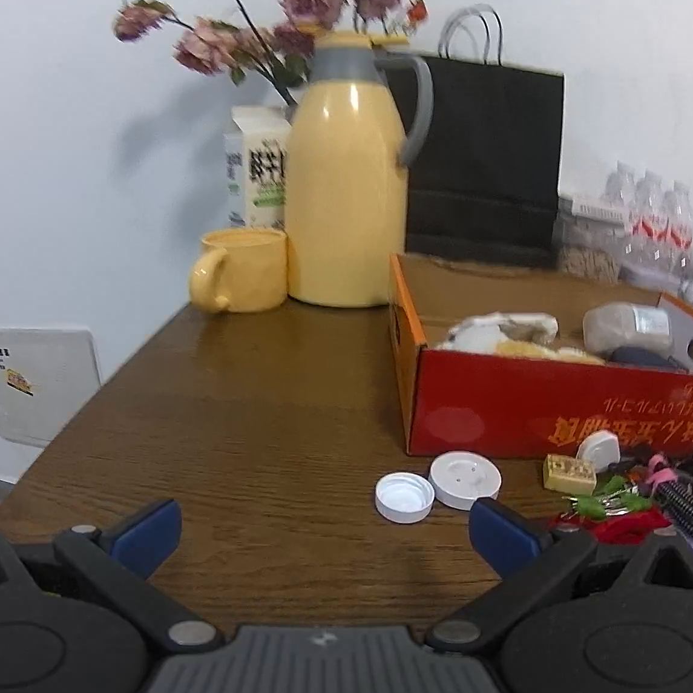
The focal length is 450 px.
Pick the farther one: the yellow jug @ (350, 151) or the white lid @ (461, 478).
the yellow jug
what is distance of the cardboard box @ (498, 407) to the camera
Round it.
around 10 inches
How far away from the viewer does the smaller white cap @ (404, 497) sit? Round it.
around 9 inches
